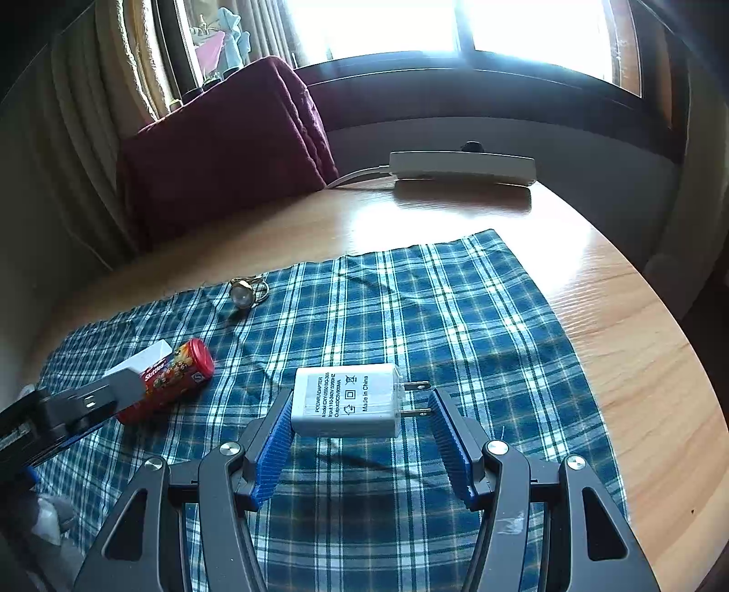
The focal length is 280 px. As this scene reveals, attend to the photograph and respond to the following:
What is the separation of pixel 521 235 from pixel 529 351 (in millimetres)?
138

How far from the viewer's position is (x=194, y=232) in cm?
39.0

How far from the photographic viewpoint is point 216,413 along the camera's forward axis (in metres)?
0.15

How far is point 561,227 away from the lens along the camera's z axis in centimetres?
22.7

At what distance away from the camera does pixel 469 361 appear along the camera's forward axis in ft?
0.48

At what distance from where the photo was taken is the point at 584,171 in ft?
1.52

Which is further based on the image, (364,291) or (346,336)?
(364,291)

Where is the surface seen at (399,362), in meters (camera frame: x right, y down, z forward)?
(0.019, 0.024, 0.158)

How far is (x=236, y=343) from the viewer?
195 mm

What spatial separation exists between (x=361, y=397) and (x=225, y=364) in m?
0.13

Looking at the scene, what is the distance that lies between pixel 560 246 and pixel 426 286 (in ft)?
0.47

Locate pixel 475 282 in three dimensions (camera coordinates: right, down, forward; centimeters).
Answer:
(8.0, -2.8, 19.4)

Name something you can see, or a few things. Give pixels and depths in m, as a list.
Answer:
- adapter [349,405]: 0.106 m

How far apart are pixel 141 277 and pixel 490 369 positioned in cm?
47.6

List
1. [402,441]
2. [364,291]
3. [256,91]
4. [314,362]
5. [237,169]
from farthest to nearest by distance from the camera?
[237,169] > [256,91] > [364,291] > [314,362] > [402,441]

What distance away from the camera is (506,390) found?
133mm

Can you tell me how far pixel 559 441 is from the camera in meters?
0.11

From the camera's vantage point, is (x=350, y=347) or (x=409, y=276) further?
(x=409, y=276)
